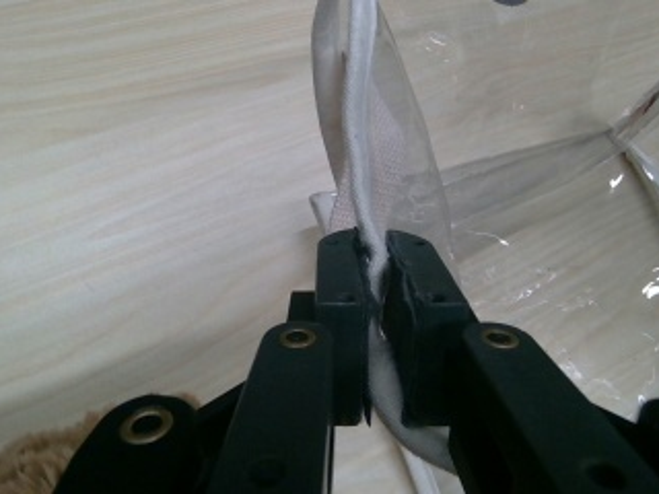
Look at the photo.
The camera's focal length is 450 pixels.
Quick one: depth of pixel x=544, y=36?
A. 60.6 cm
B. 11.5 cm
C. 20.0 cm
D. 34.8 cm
D.
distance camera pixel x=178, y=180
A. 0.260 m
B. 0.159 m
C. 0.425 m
A.
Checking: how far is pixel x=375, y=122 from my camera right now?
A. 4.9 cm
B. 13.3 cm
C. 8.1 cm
B.
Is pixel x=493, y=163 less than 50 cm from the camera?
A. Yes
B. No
A.
